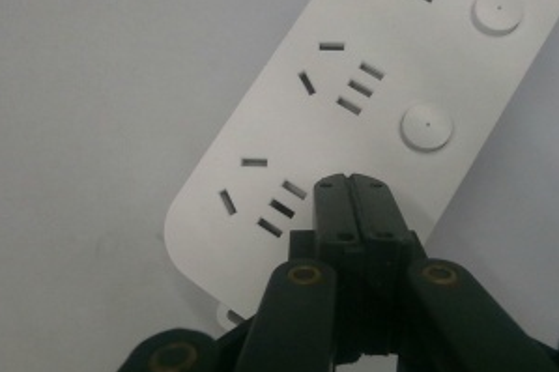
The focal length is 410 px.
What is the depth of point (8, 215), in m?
0.15
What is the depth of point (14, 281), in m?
0.15
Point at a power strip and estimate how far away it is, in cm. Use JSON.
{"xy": [374, 101], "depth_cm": 11.9}
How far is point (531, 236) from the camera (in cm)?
14.0
